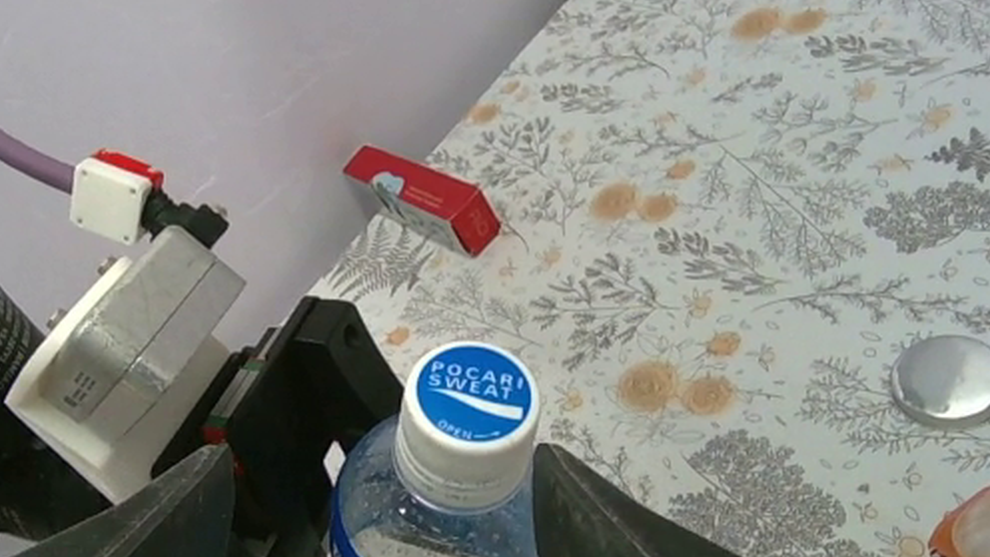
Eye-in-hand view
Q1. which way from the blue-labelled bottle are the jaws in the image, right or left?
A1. Left

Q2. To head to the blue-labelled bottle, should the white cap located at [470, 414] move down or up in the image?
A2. Down

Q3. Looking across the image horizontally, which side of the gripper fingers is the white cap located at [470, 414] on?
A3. Right

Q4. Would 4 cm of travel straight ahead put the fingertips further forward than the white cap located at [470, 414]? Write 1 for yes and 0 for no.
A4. 1

